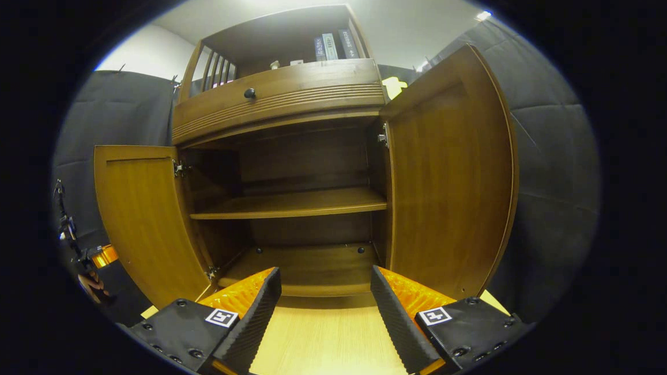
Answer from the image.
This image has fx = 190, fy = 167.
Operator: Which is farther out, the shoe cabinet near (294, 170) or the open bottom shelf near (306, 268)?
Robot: The shoe cabinet
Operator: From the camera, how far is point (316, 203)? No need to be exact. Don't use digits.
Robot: Four hundred forty-nine millimetres
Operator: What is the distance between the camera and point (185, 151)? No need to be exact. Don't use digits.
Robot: Four hundred twenty-one millimetres
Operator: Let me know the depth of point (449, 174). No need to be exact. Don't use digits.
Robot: One hundred sixty-three millimetres
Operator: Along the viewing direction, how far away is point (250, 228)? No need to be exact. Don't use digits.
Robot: Eight hundred three millimetres
